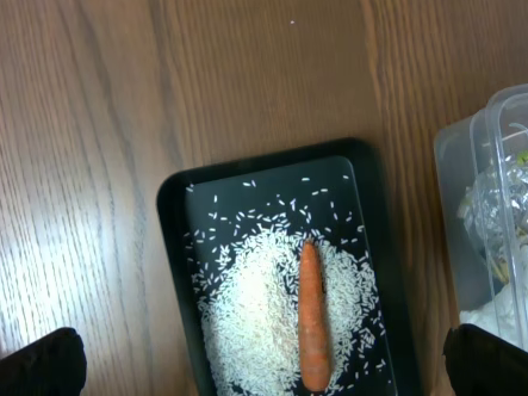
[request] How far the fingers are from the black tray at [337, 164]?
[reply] 286 millimetres
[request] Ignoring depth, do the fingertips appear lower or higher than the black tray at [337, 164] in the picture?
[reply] lower
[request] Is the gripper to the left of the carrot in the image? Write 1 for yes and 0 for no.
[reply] 1
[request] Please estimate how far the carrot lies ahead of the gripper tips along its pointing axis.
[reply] 199 millimetres
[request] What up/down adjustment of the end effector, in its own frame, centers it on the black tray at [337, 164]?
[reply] 47 millimetres down
